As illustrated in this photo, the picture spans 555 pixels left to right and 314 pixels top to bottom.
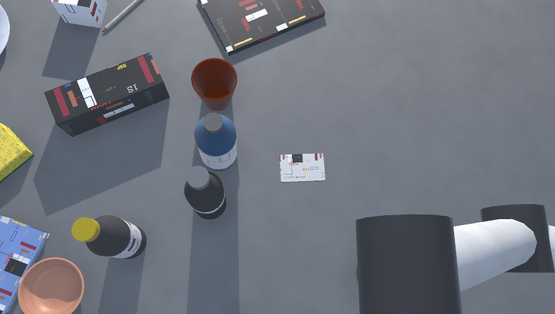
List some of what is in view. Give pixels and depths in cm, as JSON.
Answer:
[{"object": "bottle", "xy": [205, 193], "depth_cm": 61.6}, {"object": "box", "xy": [107, 95], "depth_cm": 75.9}]

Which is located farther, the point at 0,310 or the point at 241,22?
the point at 241,22

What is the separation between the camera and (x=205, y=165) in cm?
81.4

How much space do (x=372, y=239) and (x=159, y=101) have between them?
574mm

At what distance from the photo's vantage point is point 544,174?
86.5 cm

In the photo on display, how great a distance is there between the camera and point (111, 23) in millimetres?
867

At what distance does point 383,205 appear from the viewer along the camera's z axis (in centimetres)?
82.2

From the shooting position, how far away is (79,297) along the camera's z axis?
28.21 inches

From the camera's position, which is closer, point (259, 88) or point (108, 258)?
point (108, 258)

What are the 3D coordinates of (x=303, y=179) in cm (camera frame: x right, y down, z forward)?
(5.0, 4.3, 82.2)

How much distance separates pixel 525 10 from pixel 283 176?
2.212 ft

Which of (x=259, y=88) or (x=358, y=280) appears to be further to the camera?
(x=259, y=88)

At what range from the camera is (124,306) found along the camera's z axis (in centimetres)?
73.9

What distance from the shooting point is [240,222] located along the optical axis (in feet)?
2.597

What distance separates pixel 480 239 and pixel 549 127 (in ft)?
1.786

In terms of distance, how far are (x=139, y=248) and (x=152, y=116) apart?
25.5 centimetres

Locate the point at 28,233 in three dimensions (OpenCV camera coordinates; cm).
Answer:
(-43.2, 13.2, 74.4)

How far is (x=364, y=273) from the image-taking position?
0.400m
